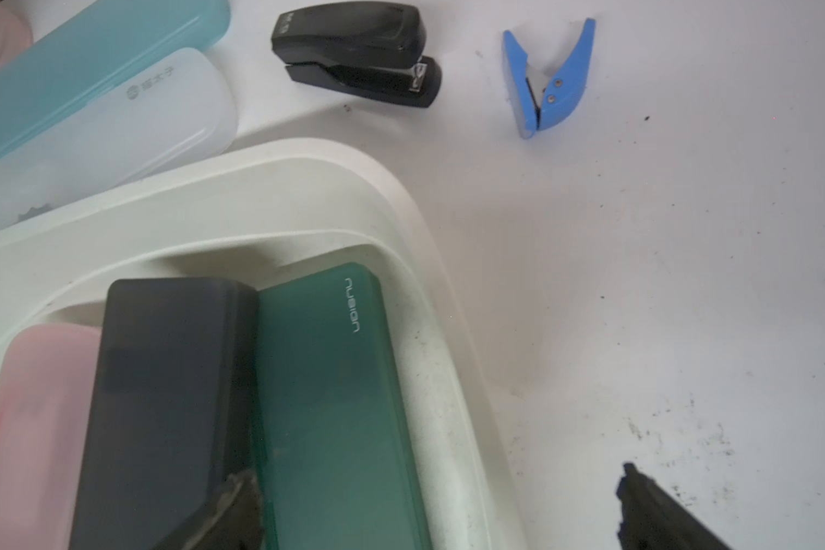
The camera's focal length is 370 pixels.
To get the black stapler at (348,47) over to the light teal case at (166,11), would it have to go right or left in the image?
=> left
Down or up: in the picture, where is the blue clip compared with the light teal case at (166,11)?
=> down
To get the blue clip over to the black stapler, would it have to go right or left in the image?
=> left
